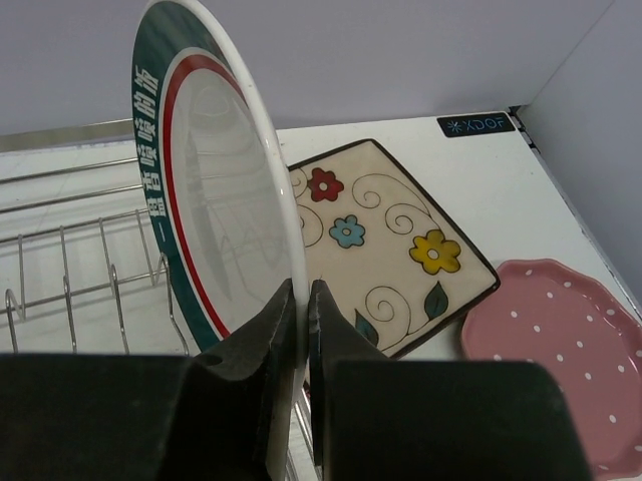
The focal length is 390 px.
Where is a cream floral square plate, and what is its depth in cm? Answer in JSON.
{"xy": [391, 251], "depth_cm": 37.7}
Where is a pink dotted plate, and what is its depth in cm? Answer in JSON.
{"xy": [563, 350], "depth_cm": 36.8}
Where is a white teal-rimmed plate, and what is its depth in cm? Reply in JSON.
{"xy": [216, 201], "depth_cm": 22.4}
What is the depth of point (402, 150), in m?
0.465
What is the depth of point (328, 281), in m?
0.353
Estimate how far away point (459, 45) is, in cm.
42.1
